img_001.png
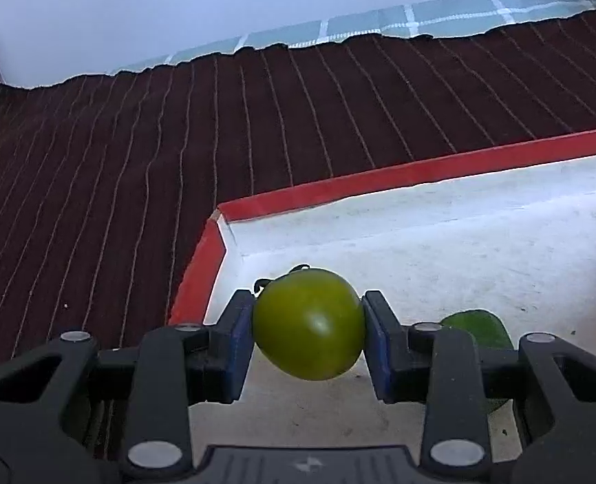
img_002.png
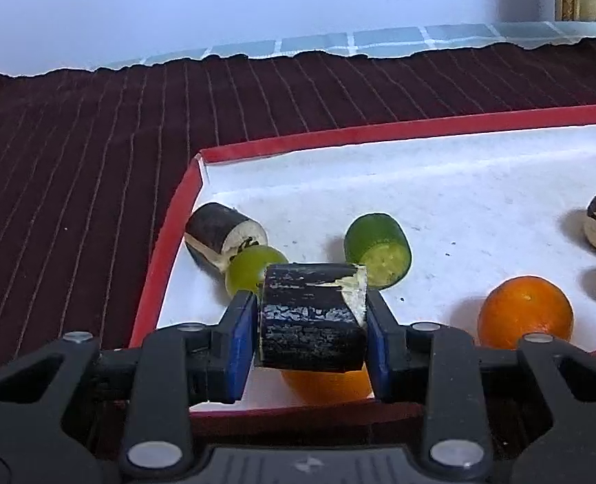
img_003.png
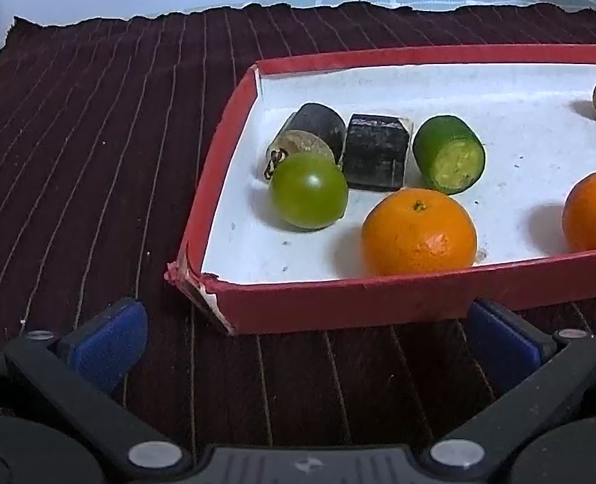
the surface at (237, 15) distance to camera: 53.6 cm
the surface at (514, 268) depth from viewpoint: 16.0 cm
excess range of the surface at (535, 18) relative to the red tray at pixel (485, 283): 29.0 cm
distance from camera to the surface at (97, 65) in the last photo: 46.5 cm
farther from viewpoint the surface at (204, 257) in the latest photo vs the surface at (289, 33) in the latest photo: the surface at (289, 33) in the latest photo
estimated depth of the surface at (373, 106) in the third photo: 31.9 cm
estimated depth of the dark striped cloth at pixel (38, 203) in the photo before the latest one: 37.5 cm
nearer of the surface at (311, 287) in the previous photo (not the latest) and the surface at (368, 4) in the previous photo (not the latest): the surface at (311, 287) in the previous photo (not the latest)
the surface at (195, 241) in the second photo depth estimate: 27.7 cm
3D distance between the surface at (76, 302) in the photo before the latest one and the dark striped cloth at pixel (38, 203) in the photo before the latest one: 13.4 cm
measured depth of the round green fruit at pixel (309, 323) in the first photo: 13.4 cm
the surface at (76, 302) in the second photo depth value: 28.6 cm
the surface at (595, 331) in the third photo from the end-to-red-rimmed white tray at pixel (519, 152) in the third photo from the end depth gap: 4.2 cm
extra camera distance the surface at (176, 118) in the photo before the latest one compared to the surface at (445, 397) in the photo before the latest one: 38.5 cm
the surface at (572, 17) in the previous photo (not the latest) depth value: 65.0 cm
